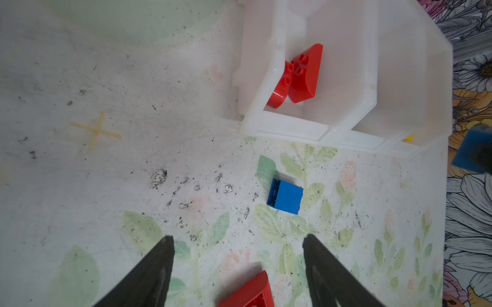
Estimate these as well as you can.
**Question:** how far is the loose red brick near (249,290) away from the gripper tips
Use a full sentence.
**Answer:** The gap between the jaw tips and the loose red brick near (249,290) is about 0.120 meters.

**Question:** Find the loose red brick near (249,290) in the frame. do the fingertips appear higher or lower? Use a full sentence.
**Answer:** The fingertips are higher in the frame.

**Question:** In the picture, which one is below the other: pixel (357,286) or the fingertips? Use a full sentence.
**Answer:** Pixel (357,286) appears below the fingertips in the picture.

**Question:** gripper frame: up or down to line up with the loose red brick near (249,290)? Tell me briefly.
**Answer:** It's down.

